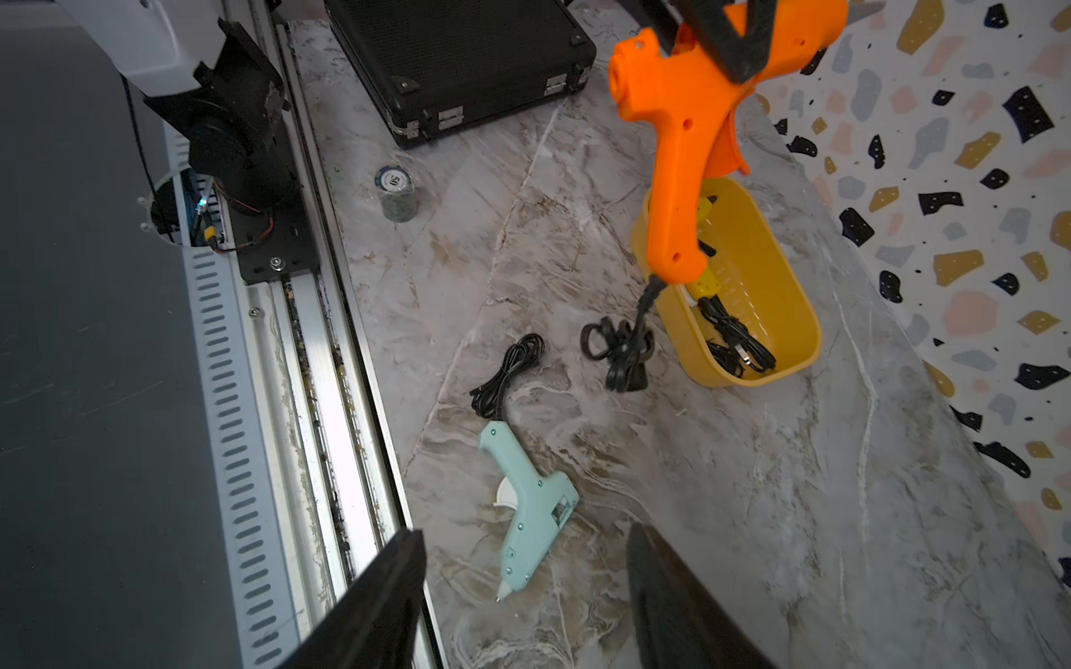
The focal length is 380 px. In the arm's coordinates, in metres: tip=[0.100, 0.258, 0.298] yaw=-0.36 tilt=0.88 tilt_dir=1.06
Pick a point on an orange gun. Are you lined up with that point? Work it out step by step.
Orange gun: pixel (682, 91)
Where the gripper would land if it went straight down: (474, 514)
Error right in the picture ≈ 0.067 m
Error up in the picture ≈ 0.168 m
Picture right, in the arm's axes = (cos(yaw), sin(yaw)) = (cos(-0.36), sin(-0.36)) = (0.936, -0.352)
Picture up, in the arm's axes = (-sin(yaw), cos(yaw)) = (0.352, 0.936)
Move = error right × picture right + error up × picture up = 0.067 × (0.936, -0.352) + 0.168 × (0.352, 0.936) = (0.122, 0.134) m
Goal = tip + move = (0.100, 0.258) + (0.122, 0.134) = (0.222, 0.392) m
Length of the move = √(0.122² + 0.134²) = 0.181 m
Lined up (within 0.02 m)? 0.181 ≥ 0.02, so no
